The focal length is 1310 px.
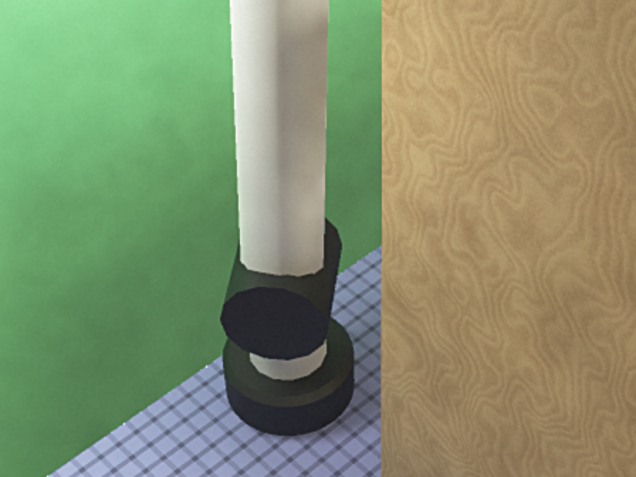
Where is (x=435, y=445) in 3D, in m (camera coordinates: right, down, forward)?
(0.058, 0.103, 0.654)

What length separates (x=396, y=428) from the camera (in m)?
0.684

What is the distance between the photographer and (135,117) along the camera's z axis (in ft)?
2.920

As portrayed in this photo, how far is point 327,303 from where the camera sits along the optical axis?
69.8 centimetres

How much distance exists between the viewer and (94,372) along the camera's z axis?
39.48 inches

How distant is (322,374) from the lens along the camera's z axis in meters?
0.748

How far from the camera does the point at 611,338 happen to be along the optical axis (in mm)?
485

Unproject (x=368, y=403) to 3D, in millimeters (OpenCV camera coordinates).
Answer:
(30, 98, 776)

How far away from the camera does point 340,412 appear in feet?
2.503

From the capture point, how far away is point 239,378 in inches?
29.44

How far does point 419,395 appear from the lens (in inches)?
25.32
